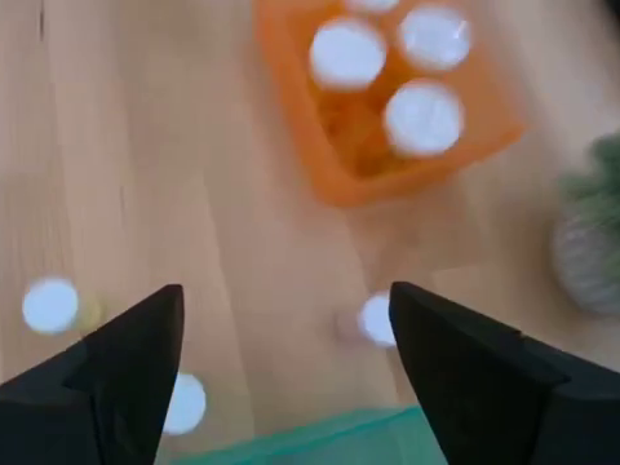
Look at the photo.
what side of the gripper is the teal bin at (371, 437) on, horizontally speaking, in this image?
right

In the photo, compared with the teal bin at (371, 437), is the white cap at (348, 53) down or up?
up

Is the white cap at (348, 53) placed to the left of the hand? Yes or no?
no

